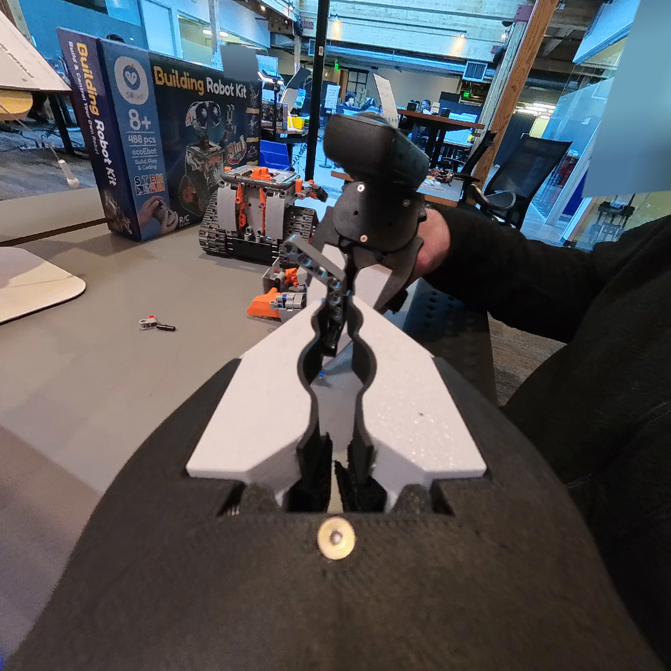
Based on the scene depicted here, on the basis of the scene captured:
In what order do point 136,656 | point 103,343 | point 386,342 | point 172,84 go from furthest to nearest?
point 172,84, point 103,343, point 386,342, point 136,656

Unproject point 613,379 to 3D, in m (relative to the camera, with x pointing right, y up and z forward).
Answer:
(0.198, -0.031, 0.211)

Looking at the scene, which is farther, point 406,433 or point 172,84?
point 172,84

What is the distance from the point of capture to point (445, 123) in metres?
2.33

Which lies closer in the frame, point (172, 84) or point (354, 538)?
point (354, 538)

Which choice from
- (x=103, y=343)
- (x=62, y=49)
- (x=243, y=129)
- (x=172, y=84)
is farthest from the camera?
(x=243, y=129)

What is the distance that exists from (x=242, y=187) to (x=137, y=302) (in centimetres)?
19.3

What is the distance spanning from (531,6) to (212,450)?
7680 millimetres

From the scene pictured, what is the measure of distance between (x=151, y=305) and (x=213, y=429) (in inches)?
12.46

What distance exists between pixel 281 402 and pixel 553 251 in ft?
1.26

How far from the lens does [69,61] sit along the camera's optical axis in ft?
1.08

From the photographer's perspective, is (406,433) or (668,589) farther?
(668,589)

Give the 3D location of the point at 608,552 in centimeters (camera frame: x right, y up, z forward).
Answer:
(15.8, -12.5, 17.3)

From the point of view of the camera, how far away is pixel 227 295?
1.214 ft

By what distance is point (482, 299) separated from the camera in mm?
348

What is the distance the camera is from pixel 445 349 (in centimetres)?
30.8

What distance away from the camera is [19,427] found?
20.5cm

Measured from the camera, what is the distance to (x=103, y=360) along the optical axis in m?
0.26

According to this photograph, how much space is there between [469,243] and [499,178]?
2547 mm

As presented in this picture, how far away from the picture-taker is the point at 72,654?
1.55 inches

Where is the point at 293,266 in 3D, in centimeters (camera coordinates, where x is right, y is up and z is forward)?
(-6.0, 10.1, 43.4)

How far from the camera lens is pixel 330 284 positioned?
133 mm

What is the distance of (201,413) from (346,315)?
8.1 centimetres
